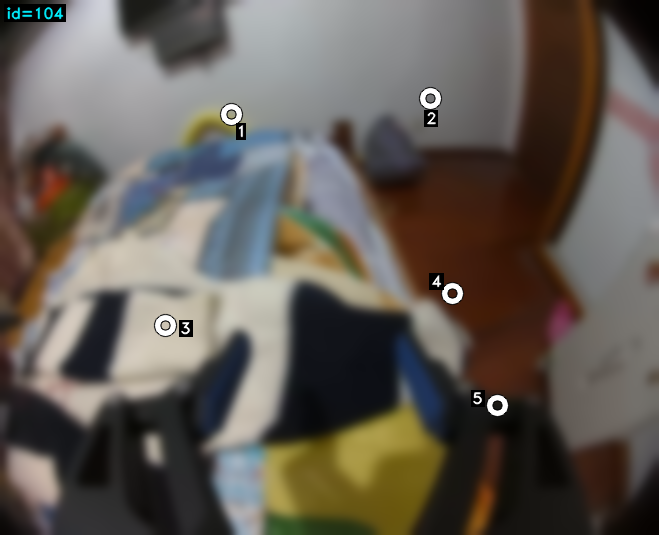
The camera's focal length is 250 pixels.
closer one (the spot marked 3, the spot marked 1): spot marked 3
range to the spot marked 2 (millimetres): 1230
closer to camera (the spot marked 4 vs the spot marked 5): spot marked 5
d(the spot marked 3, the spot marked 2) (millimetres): 1764
